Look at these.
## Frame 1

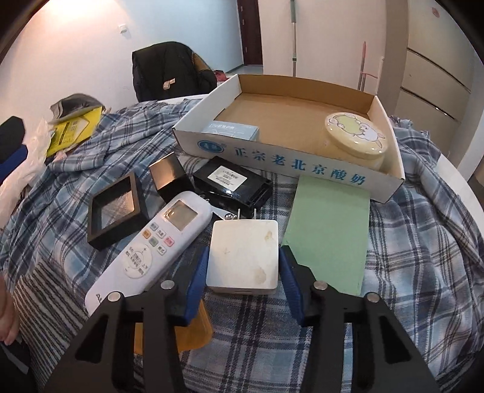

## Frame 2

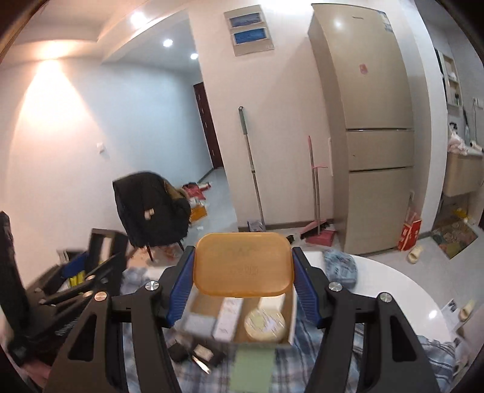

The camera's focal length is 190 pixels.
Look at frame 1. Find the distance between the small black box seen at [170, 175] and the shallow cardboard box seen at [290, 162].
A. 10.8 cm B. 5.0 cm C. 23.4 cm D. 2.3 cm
A
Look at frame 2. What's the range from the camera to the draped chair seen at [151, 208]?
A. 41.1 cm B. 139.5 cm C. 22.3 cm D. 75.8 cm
B
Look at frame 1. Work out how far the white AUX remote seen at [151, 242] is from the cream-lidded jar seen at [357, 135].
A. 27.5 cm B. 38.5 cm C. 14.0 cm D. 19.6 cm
D
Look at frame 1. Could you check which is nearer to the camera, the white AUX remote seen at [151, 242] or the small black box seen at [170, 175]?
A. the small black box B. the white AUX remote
B
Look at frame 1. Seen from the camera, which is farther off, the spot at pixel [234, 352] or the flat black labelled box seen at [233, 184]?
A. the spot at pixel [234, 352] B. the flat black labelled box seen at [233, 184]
B
